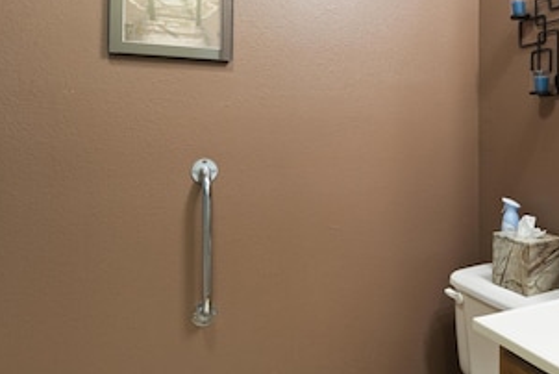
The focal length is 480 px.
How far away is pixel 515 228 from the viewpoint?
1.39 m

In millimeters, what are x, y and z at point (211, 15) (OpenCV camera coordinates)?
(-186, -512, 1456)

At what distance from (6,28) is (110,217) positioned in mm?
542

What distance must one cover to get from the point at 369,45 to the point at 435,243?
0.77 meters

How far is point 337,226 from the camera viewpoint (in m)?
1.64

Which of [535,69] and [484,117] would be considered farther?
[484,117]

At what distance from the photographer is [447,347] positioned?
1805 mm

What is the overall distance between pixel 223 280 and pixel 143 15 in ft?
2.62

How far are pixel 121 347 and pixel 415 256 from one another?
93cm

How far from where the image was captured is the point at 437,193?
5.64 ft

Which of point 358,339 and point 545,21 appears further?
point 358,339

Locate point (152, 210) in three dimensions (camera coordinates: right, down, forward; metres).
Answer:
(-0.33, 0.05, 1.51)

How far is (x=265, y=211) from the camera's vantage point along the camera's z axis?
158cm

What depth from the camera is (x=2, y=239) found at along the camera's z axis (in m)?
1.44

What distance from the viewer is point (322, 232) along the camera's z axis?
1.63 meters

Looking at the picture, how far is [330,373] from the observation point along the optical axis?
170 centimetres

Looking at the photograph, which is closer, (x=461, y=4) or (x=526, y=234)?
(x=526, y=234)

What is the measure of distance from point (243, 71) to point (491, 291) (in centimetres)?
100

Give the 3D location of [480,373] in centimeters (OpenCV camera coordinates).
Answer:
(61, 55, 141)

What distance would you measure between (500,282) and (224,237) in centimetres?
84

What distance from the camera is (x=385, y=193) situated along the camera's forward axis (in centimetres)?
167
